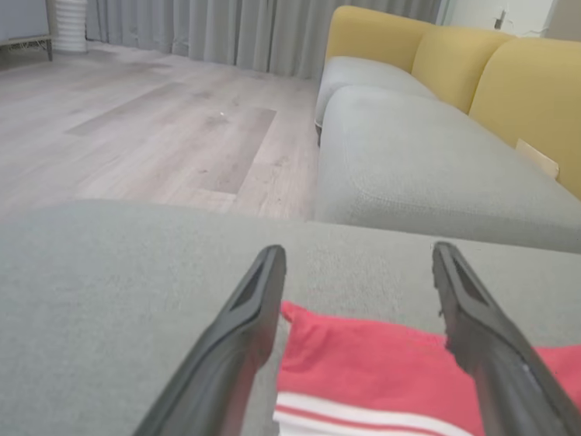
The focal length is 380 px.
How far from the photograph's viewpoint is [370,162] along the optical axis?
0.75 meters

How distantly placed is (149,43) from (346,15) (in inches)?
76.33

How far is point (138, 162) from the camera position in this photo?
1457 millimetres

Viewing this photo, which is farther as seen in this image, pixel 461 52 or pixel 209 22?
pixel 209 22

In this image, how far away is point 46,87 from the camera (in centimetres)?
214.7

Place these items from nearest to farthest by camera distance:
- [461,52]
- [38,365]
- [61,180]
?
[38,365], [61,180], [461,52]

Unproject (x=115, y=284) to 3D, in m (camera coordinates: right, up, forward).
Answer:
(-0.138, -0.053, 0.328)

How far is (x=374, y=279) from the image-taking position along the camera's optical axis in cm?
35.3

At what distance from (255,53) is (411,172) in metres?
3.27

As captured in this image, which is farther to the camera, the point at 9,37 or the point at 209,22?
the point at 209,22

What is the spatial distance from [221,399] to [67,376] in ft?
0.75

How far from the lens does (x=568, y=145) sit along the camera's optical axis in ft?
2.86

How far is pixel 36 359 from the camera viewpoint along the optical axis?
25.9 cm

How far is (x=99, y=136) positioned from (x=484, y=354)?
5.867 feet

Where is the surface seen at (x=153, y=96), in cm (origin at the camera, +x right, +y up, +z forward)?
(-75.3, 67.8, 226.8)

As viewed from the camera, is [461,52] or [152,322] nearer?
[152,322]

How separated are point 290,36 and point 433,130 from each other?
9.506 ft

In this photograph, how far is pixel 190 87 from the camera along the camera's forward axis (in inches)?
102.99

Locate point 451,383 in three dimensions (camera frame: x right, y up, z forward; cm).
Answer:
(10.1, -10.5, 22.4)

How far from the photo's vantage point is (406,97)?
1409 millimetres

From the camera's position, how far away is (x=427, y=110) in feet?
4.13

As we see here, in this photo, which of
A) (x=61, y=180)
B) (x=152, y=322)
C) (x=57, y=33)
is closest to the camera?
(x=152, y=322)

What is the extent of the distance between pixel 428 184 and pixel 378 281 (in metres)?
0.39
